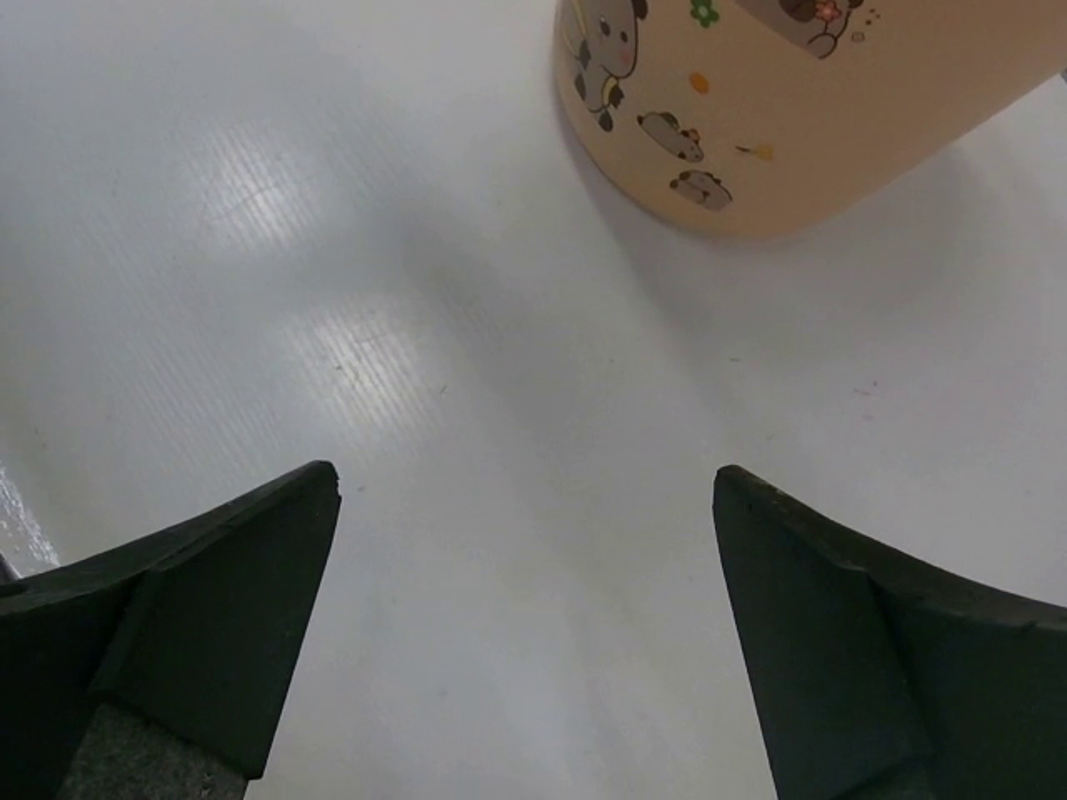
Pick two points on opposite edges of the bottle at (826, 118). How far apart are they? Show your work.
Actual size ≈ 18.9 cm
Endpoints: (567, 118), (987, 118)
Size in the image = 987 − 567 = 420 px
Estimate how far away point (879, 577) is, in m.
0.083
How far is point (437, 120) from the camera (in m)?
0.351
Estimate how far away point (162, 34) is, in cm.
32.9
